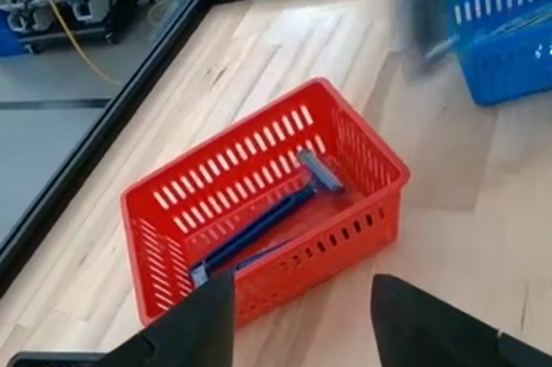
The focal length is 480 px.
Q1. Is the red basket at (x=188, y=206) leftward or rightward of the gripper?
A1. left

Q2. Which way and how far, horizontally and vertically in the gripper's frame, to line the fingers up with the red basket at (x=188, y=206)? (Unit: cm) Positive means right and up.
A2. (-6.2, -5.1)

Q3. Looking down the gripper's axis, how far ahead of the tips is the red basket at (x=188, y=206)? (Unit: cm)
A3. 21.5

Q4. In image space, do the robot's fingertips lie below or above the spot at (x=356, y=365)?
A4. above

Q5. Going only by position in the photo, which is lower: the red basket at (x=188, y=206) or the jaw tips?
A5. the jaw tips

